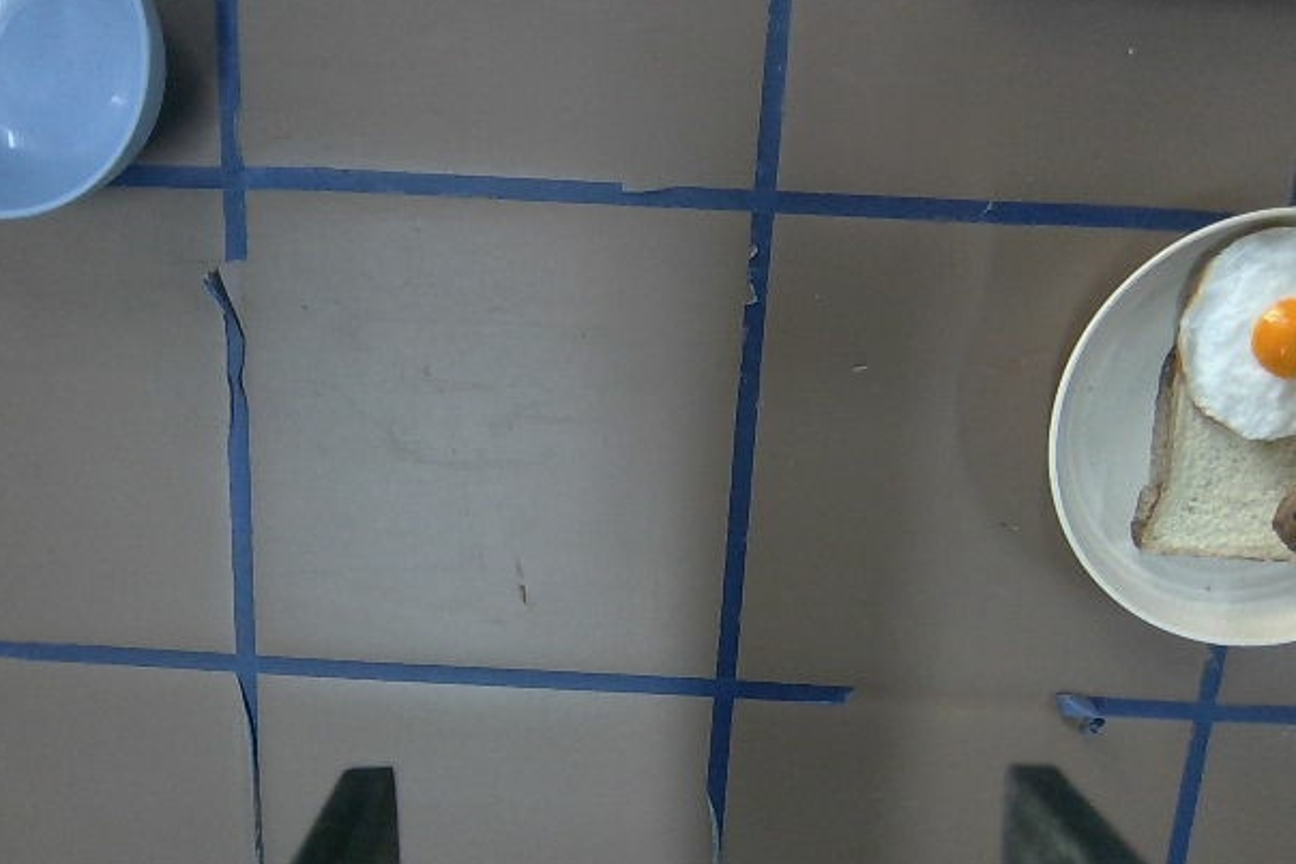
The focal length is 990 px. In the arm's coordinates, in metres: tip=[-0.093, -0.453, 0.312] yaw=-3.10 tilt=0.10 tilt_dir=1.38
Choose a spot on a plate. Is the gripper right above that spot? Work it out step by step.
Plate: pixel (1206, 601)
Going straight down, the gripper lands at: (656, 419)
Gap right in the image ~ 0.266 m
Gap up in the image ~ -0.089 m
Image right, in the arm's axes = (cos(yaw), sin(yaw)) = (cos(-3.10), sin(-3.10)) = (-0.999, -0.042)
Image up, in the arm's axes = (-sin(yaw), cos(yaw)) = (0.042, -0.999)
Move = gap right * image right + gap up * image up = 0.266 * (-0.999, -0.042) + (-0.089) * (0.042, -0.999) = (-0.269, 0.078) m
New position = tip + move = (-0.093, -0.453) + (-0.269, 0.078) = (-0.362, -0.375) m
Distance to move = sqrt((-0.269)**2 + 0.078**2) = 0.280 m
Lined up (within 0.02 m)? 0.280 >= 0.02, so no
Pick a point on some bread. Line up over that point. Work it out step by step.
Bread: pixel (1217, 485)
Going straight down, the gripper lands at: (656, 419)
Gap right in the image ~ 0.257 m
Gap up in the image ~ -0.028 m
Image right, in the arm's axes = (cos(yaw), sin(yaw)) = (cos(-3.10), sin(-3.10)) = (-0.999, -0.042)
Image up, in the arm's axes = (-sin(yaw), cos(yaw)) = (0.042, -0.999)
Move = gap right * image right + gap up * image up = 0.257 * (-0.999, -0.042) + (-0.028) * (0.042, -0.999) = (-0.258, 0.017) m
New position = tip + move = (-0.093, -0.453) + (-0.258, 0.017) = (-0.351, -0.436) m
Distance to move = sqrt((-0.258)**2 + 0.017**2) = 0.259 m
Lined up before moving (within 0.02 m)? 0.259 >= 0.02, so no
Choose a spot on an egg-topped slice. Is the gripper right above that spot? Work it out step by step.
Egg-topped slice: pixel (1236, 335)
Going straight down, the gripper lands at: (656, 419)
Gap right in the image ~ 0.253 m
Gap up in the image ~ 0.043 m
Image right, in the arm's axes = (cos(yaw), sin(yaw)) = (cos(-3.10), sin(-3.10)) = (-0.999, -0.042)
Image up, in the arm's axes = (-sin(yaw), cos(yaw)) = (0.042, -0.999)
Move = gap right * image right + gap up * image up = 0.253 * (-0.999, -0.042) + 0.043 * (0.042, -0.999) = (-0.251, -0.054) m
New position = tip + move = (-0.093, -0.453) + (-0.251, -0.054) = (-0.344, -0.507) m
Distance to move = sqrt((-0.251)**2 + (-0.054)**2) = 0.257 m
Lined up (within 0.02 m)? 0.257 >= 0.02, so no
